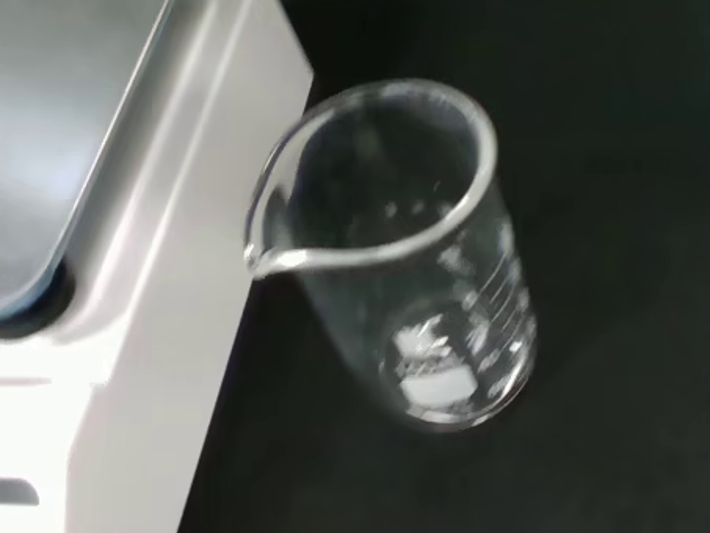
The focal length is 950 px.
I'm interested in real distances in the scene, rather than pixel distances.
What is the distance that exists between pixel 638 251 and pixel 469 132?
8.3 cm

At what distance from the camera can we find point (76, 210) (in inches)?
8.91

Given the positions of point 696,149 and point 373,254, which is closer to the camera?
point 373,254

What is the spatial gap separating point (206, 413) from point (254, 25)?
12.1 centimetres

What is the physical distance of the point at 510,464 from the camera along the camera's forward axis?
0.769 feet

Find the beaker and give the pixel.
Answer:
[409, 261]

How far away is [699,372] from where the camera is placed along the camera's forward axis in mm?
235

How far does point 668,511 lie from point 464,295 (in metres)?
0.070

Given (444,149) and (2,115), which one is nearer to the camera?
(444,149)

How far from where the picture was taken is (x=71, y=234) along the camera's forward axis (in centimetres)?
22.2

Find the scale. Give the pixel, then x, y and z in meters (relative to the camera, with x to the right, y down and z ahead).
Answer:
(159,329), at (-0.048, 0.016, 0.240)

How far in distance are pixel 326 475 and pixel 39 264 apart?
0.088 metres

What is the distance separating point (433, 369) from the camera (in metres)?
0.221

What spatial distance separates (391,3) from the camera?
36.4 cm

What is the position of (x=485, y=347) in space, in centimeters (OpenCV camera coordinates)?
(3.1, 1.9, 22.3)

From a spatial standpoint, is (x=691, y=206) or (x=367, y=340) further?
(x=691, y=206)

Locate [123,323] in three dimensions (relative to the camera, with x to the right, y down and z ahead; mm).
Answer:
(-54, 14, 228)

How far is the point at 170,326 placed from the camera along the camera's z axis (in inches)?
9.62

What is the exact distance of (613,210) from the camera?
27.3cm
